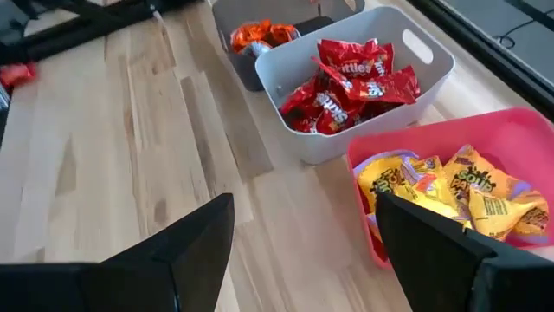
The depth at the point at (88, 20) is 56 cm.
The depth at the bins seen at (371, 237) is 26 cm.
Measured from the camera, the point at (321, 75) is 34 cm away.
The point at (42, 255) has a depth from the camera of 35 cm.
From the viewpoint of this photo, the point at (446, 225) is 8 cm away.
Comparing the point at (76, 36) and the point at (351, 90), the more distant object is the point at (76, 36).
From where the picture was taken, the point at (204, 230) is about 7 cm away.
Going straight from the point at (321, 75) to the bins seen at (371, 237) covers 20 cm.
